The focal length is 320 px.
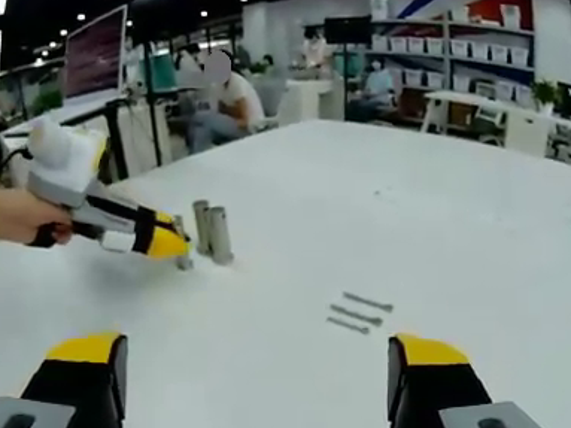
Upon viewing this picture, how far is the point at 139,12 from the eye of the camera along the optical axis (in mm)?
1599

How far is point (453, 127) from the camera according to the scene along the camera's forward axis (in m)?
4.298

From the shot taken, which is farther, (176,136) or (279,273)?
(176,136)

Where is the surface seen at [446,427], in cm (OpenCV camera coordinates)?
(5.6, 7.1, 7.7)

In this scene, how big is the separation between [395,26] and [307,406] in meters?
5.836

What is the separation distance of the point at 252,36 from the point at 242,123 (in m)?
4.433

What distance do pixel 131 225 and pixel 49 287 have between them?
15.1 centimetres

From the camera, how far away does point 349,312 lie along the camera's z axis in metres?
0.281

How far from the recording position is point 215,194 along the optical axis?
54.3 centimetres

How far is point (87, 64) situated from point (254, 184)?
613 millimetres

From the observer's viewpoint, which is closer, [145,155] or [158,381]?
[158,381]

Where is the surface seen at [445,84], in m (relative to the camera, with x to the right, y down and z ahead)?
(2.670, -2.054, 4.389)

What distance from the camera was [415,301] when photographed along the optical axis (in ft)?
0.942

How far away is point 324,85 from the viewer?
3.795 m

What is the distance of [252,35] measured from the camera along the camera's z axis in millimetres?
5702

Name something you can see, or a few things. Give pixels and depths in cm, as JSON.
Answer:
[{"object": "cotter pins", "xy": [357, 312], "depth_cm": 28.0}]

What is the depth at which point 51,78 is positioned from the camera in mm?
3794

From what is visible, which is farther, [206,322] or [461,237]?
[461,237]
